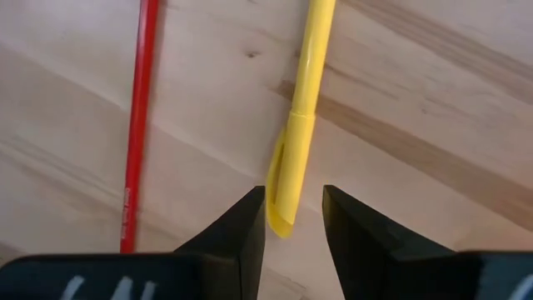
What is the lateral distance, with direction, from the gripper tips to the red pencil seen at column 136, row 125, in inches? Answer: Left 3.1 in
In the end effector frame, what up/down move lines me up with the red pencil seen at column 136, row 125, in inches? Answer: Up 0.8 in
How far must I push the gripper forward so the fingertips line up with the red pencil seen at column 136, row 125, in inches? Answer: 1.4 in
